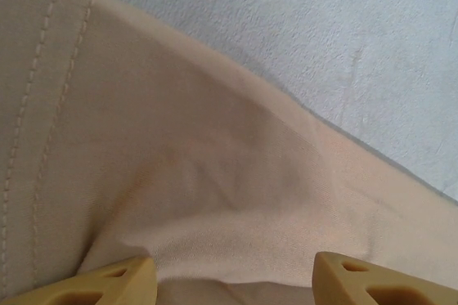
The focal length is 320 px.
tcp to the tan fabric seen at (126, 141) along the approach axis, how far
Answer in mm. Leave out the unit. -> 13
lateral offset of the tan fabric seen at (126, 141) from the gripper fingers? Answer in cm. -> 3.0 left
